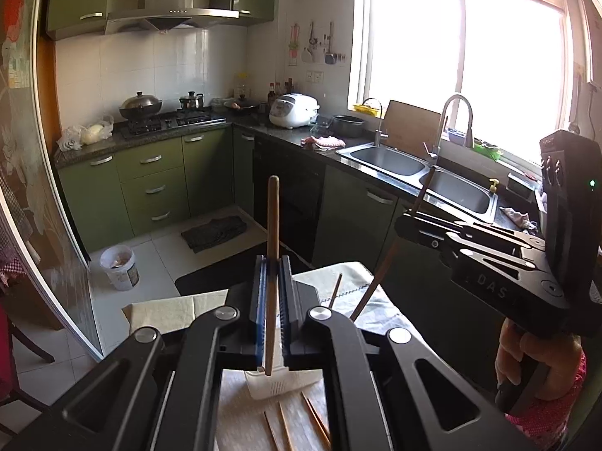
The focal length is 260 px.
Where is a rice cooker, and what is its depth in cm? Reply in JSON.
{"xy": [292, 110], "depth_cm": 151.0}
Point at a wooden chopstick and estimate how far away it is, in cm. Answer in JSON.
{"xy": [273, 183], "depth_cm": 13.8}
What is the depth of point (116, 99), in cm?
160.5
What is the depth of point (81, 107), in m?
1.445
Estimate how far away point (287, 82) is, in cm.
184.2
